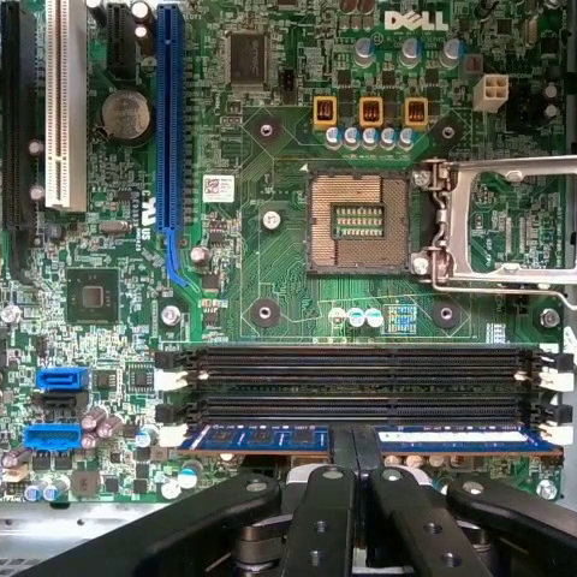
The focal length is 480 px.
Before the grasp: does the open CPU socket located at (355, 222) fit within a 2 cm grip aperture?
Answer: no
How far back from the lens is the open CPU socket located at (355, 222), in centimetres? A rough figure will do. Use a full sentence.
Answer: The open CPU socket located at (355, 222) lies at roughly 20 cm from the camera.
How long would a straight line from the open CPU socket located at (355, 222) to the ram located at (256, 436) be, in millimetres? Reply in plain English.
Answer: Straight-line distance, the open CPU socket located at (355, 222) to the ram located at (256, 436): 94 mm.
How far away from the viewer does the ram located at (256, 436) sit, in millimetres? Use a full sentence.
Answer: From where the picture was taken, the ram located at (256, 436) is about 183 mm away.
